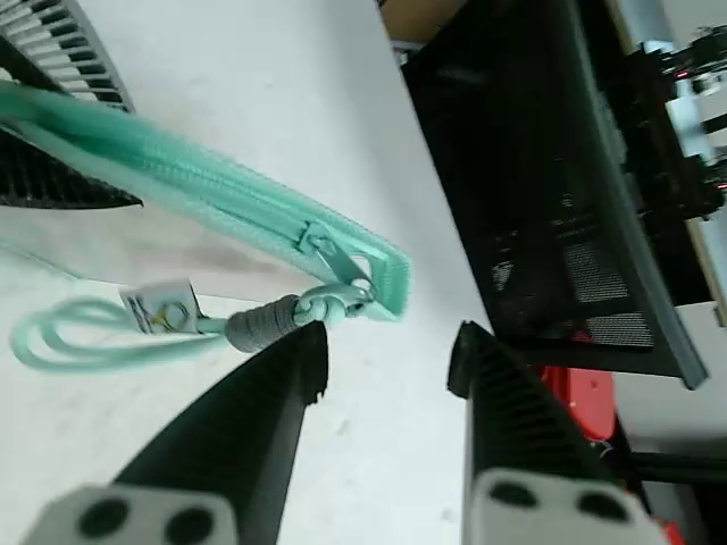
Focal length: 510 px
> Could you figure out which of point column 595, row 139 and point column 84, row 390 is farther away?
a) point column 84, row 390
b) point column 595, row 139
b
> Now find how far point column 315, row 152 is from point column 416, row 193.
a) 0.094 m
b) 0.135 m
b
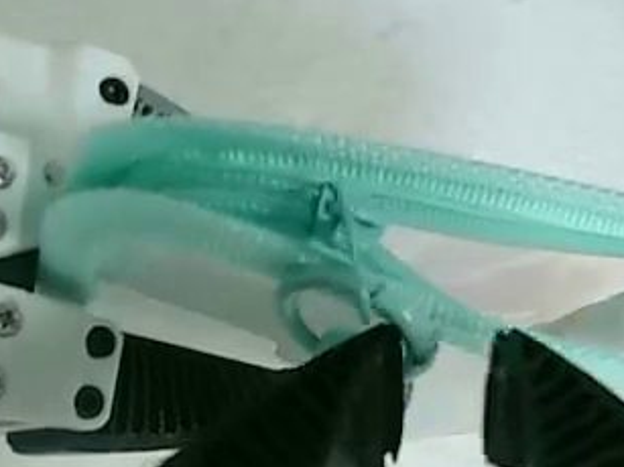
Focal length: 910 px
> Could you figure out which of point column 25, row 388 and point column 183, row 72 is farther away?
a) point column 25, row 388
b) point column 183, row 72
b
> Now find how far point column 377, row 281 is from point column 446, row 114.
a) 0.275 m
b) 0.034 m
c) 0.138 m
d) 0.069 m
a
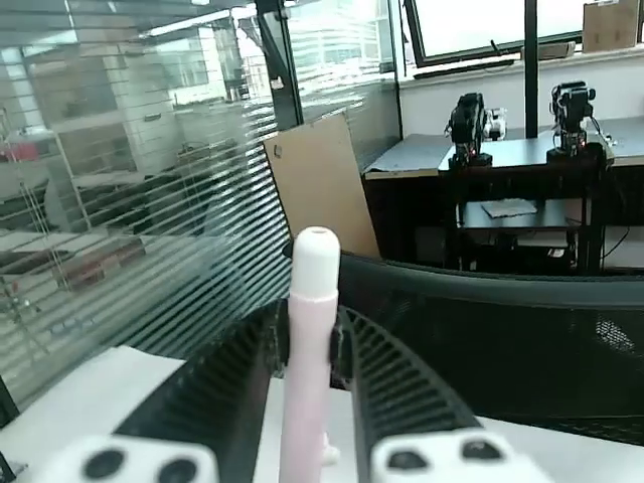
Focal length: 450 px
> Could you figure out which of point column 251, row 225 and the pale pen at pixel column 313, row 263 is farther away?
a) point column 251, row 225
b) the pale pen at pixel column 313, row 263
a
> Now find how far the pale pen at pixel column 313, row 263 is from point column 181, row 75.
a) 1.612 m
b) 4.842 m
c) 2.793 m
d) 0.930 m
d
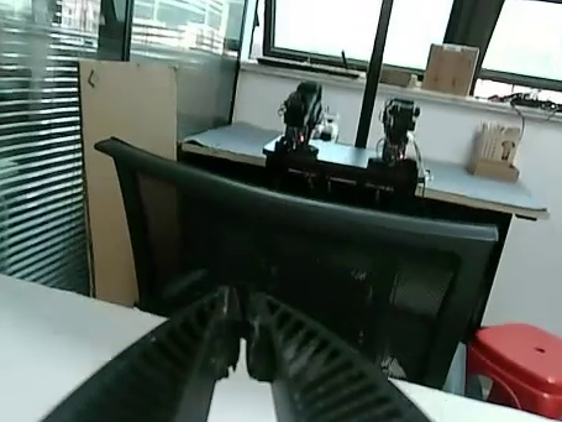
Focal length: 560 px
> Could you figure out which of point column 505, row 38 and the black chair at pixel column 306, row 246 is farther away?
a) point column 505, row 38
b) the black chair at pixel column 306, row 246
a
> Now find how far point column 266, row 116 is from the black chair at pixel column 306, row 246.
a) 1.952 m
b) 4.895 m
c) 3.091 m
a
